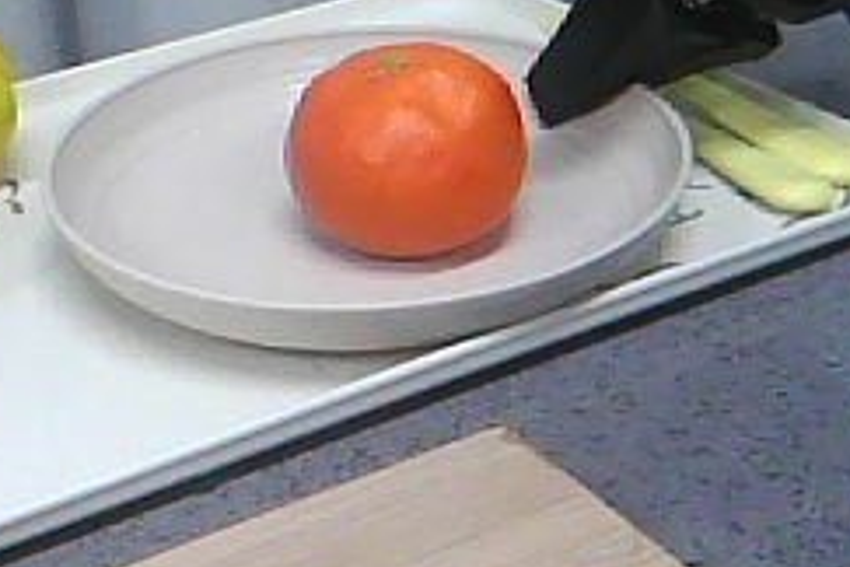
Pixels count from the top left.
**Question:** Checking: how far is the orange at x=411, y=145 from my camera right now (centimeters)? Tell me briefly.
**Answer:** The estimated depth of the orange at x=411, y=145 from the camera is 48.2 centimeters.

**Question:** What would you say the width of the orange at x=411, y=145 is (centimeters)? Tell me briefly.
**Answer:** The orange at x=411, y=145 is roughly 7.0 centimeters across.

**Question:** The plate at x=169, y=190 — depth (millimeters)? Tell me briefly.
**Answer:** The camera is separated from the plate at x=169, y=190 by 587 millimeters.

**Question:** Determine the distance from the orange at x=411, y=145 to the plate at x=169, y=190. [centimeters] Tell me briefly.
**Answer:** Between the orange at x=411, y=145 and the plate at x=169, y=190, the distance is 12.7 centimeters.

